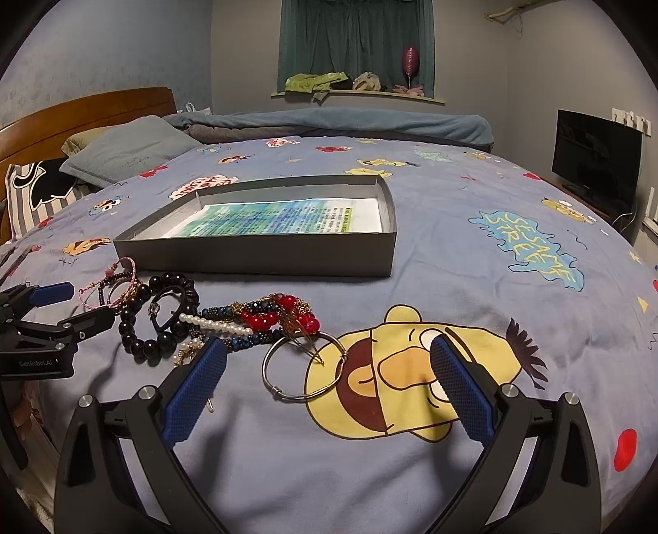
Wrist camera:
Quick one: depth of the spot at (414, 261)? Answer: About 20.2 centimeters from the camera.
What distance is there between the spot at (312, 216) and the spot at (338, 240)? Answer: Straight line: 13.6 centimeters.
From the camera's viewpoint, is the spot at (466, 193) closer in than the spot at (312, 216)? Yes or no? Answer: No.
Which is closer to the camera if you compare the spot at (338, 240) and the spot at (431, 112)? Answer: Should be the spot at (338, 240).
